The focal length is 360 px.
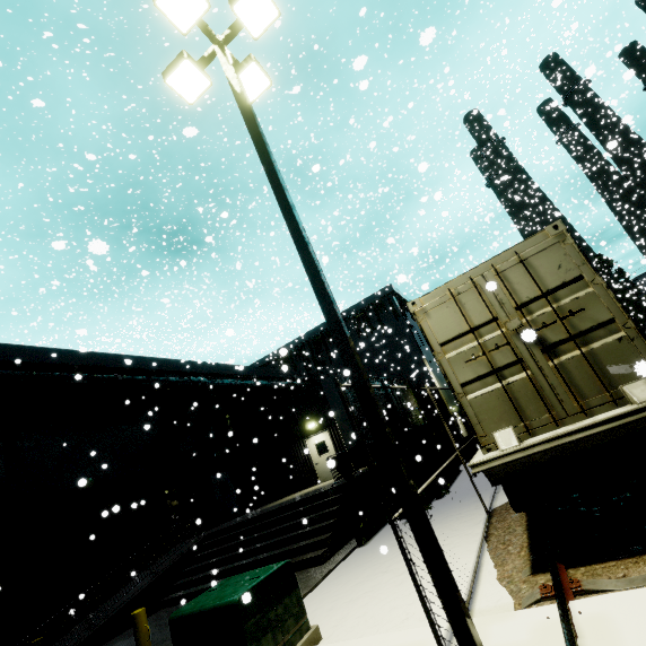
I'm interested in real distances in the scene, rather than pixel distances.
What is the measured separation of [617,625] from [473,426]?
263 centimetres

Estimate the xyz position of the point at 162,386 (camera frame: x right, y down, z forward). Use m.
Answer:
(-8.22, 3.31, 18.31)

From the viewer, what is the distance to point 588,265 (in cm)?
517

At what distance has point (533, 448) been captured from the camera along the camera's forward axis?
4746mm

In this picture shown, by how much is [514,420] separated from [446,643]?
2.89 m

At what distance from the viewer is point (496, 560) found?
18.8ft

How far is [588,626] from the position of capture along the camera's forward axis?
3.26 metres

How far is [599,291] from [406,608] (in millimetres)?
5376

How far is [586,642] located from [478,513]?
245 inches

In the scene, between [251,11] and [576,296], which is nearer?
[576,296]

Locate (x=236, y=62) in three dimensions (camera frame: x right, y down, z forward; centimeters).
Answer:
(-170, -511, 721)

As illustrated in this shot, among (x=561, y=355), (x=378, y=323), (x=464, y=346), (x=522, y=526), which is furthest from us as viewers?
(x=378, y=323)

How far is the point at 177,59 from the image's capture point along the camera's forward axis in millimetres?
6859

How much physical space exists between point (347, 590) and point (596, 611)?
16.1 feet

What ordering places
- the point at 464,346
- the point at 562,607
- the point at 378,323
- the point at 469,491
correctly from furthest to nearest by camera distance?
the point at 378,323 → the point at 469,491 → the point at 464,346 → the point at 562,607

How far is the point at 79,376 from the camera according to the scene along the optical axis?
6.68 meters

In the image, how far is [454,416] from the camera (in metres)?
29.4

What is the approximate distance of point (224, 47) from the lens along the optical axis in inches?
263

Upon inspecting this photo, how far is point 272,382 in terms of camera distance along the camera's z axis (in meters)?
27.1

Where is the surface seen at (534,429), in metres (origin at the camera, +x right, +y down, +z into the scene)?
(3.02, 1.54, 5.15)

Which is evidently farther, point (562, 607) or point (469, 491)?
point (469, 491)

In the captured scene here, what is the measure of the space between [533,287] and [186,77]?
735 centimetres
